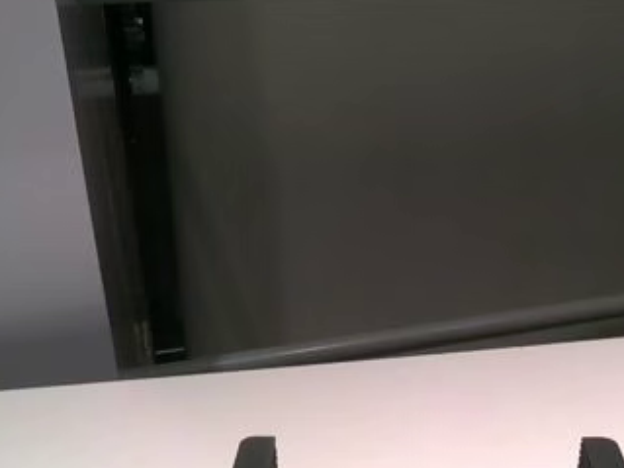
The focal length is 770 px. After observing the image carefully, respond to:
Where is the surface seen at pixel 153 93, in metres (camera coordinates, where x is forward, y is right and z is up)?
(0.838, -0.166, 0.149)

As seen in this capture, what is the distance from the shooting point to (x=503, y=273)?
944 millimetres

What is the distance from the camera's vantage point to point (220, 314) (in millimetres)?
901

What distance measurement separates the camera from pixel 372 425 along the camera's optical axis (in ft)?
1.26

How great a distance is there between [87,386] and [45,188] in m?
0.12

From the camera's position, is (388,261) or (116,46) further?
(388,261)

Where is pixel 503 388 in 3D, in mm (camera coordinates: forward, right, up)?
(410, 105, -85)

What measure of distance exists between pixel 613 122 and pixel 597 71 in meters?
0.07

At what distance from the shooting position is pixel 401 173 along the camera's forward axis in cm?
87.8

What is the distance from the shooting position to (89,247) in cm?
48.5

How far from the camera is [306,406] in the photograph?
1.341 ft

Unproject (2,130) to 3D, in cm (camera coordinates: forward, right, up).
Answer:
(45.7, -17.5, 5.9)

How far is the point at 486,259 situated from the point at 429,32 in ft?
0.93

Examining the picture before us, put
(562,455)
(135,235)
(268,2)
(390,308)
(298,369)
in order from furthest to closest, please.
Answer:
(390,308) → (135,235) → (268,2) → (298,369) → (562,455)

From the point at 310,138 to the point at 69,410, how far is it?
491mm

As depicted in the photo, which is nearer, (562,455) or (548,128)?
(562,455)

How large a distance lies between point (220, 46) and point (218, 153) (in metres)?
0.11

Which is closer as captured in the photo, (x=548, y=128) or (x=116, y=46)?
(x=116, y=46)

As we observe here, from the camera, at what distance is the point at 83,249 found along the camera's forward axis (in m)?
0.48

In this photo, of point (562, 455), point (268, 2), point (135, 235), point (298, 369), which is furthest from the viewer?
point (135, 235)

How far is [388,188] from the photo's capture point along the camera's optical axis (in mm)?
881

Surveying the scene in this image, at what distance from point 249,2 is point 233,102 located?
0.10 m

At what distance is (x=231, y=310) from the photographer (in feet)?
2.95
